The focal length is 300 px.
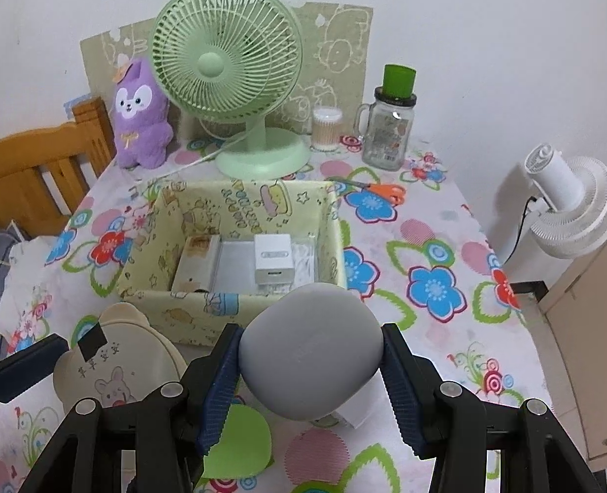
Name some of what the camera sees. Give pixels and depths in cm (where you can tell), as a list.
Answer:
- glass jar (387,129)
- white cube-shaped box (273,257): 29.7 cm
- white floor fan (570,208): 51.0 cm
- green desk fan (227,80): 33.3 cm

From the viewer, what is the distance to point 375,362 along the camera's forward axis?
10.0 centimetres

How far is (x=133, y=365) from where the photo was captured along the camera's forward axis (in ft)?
0.371

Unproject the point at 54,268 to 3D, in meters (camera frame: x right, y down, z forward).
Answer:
(-0.395, 0.031, 0.360)

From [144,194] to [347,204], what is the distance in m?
0.347

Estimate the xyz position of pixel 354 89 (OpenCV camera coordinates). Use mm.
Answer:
(102, -320, 552)

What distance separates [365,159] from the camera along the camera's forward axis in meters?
0.531

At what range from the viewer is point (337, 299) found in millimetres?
110

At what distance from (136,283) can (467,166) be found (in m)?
0.763

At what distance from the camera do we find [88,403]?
0.201ft

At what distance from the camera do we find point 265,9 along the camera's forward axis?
0.272m

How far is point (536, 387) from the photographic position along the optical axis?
0.249 metres

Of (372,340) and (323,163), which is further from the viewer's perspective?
(323,163)

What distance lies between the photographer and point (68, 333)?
0.955 feet

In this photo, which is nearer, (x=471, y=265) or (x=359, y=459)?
(x=359, y=459)

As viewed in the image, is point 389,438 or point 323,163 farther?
point 323,163

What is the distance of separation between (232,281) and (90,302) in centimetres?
20.4

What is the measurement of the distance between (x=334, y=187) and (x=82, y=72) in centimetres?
62.6
